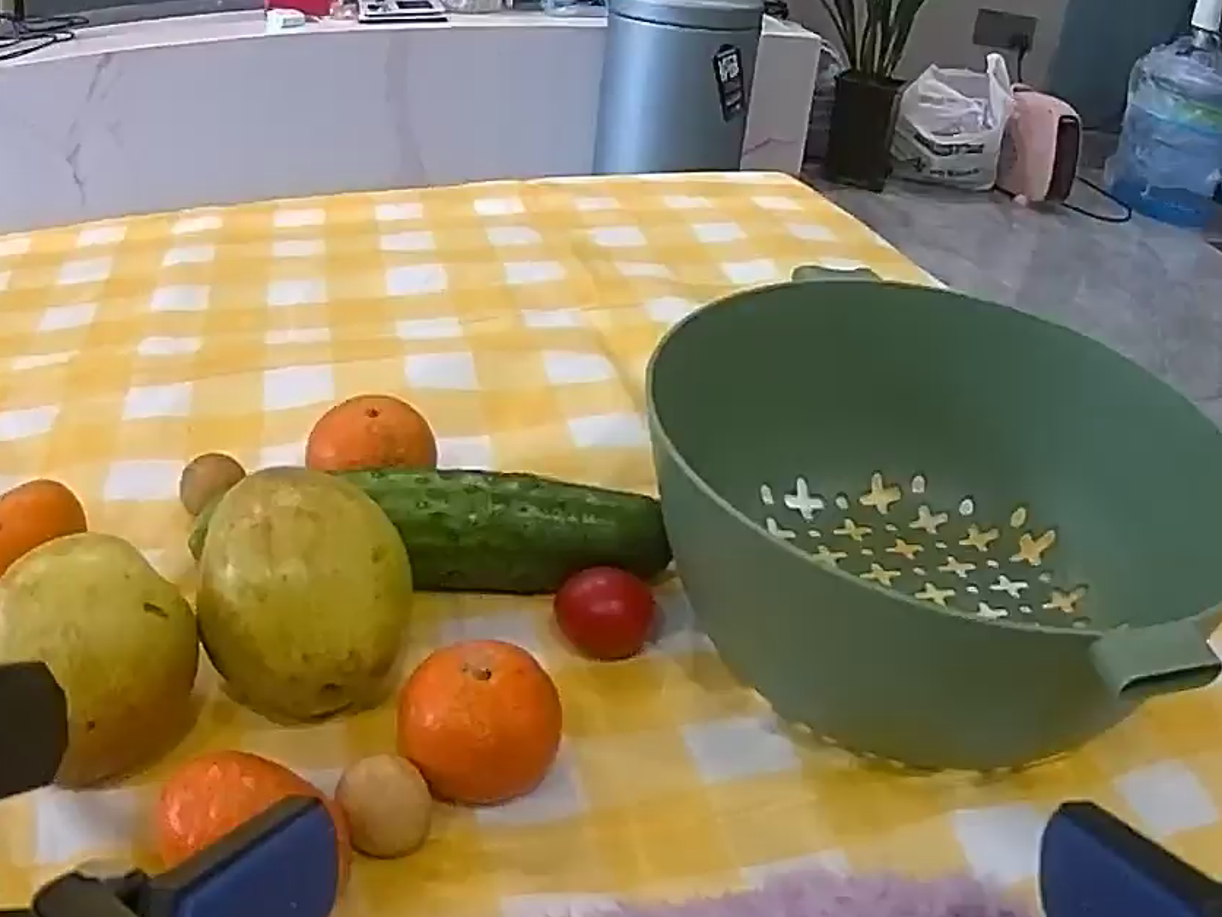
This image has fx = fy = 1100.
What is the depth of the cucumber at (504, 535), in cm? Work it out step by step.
Actual span ≈ 3.5 cm
Edges: (504, 592), (506, 473)
Span in the image = √((506 - 504)² + (592 - 473)²) = 119 px
Depth = focal length × actual span / span in the image = 1100 × 3.5 / 119 = 32.4 cm
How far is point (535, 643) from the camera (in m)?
0.308
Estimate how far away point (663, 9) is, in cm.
151.6
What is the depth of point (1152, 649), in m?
0.210
